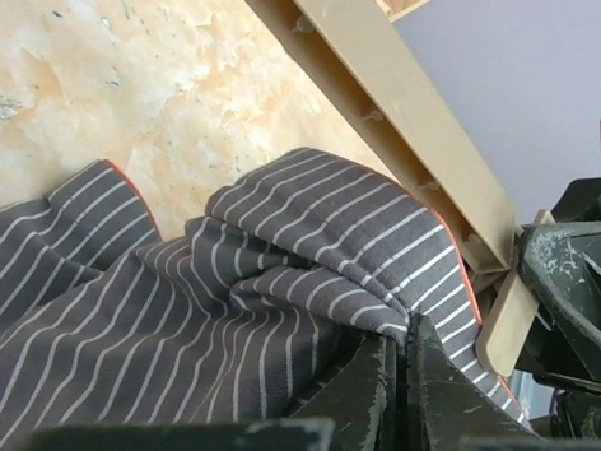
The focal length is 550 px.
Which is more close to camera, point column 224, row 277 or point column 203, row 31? point column 224, row 277
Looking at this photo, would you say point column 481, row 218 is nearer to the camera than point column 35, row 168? yes
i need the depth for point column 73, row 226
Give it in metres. 0.212 m
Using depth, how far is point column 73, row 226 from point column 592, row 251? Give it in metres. 0.185 m
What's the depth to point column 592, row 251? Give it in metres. 0.180 m
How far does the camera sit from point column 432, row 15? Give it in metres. 0.635 m
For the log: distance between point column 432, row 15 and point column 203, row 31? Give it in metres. 0.373 m
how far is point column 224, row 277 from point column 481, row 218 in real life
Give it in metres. 0.076 m
